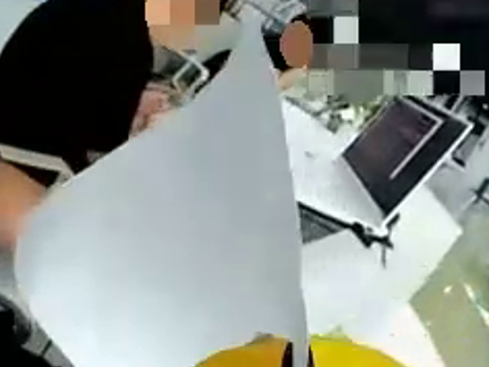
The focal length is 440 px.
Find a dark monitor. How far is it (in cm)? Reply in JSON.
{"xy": [411, 135], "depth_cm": 83.8}
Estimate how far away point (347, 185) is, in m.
0.889
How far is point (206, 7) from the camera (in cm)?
103.1
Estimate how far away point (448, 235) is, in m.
2.017
